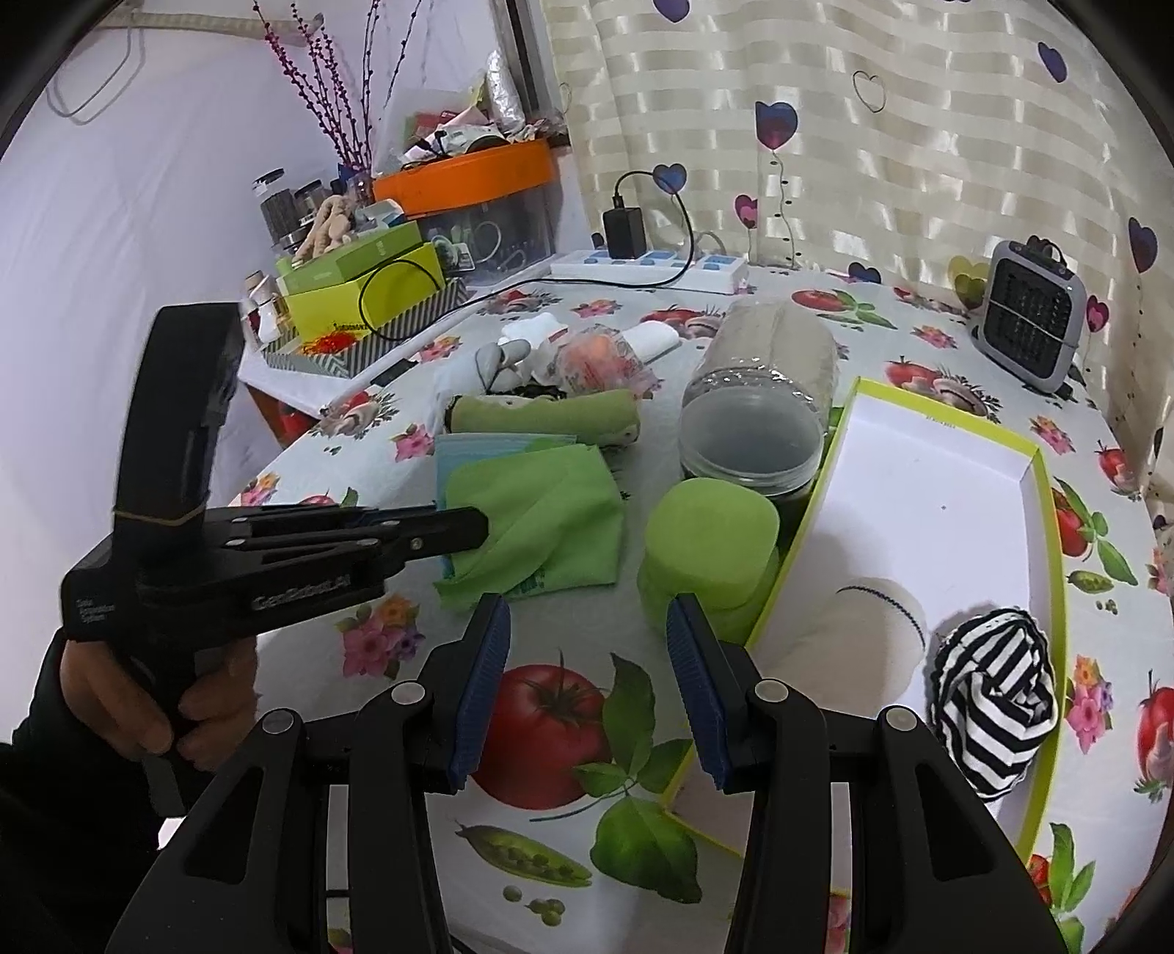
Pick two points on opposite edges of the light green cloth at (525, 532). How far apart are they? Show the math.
Real size ≈ 7.0 cm
Opposite edges: (513, 455), (536, 593)
Size in pixels = sqrt((536 - 513)^2 + (593 - 455)^2) = 140 px
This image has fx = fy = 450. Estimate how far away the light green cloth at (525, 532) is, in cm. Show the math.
Distance = focal length * real size / size in pixels = 450 * 7.0 / 140 = 22.5 cm
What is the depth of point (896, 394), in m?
0.242
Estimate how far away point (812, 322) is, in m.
0.265
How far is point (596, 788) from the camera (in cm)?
15.0
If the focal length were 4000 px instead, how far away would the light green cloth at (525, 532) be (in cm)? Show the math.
Distance = focal length * real size / size in pixels = 4000 * 7.0 / 140 = 200.0 cm
